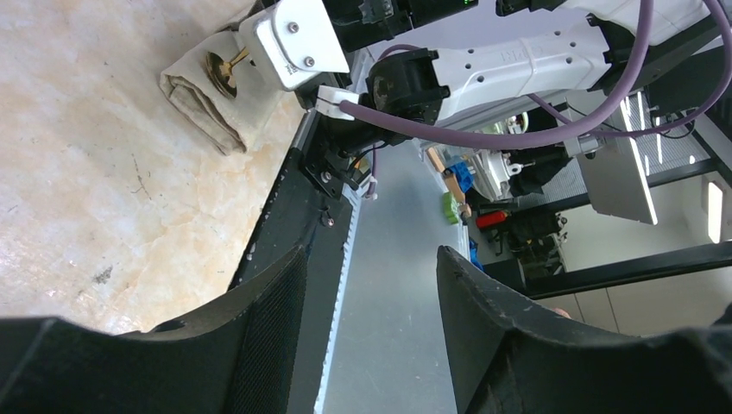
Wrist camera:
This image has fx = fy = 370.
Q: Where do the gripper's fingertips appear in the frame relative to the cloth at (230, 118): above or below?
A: below
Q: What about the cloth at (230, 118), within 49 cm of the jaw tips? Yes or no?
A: yes
